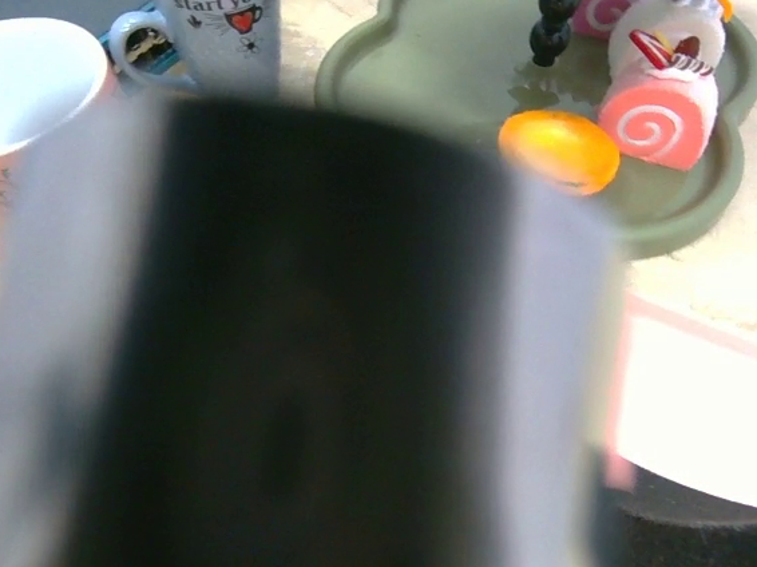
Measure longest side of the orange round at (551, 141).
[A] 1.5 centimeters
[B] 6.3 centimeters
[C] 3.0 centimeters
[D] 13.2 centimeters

[B]

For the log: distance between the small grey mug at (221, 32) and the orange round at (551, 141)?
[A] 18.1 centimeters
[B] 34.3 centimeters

[A]

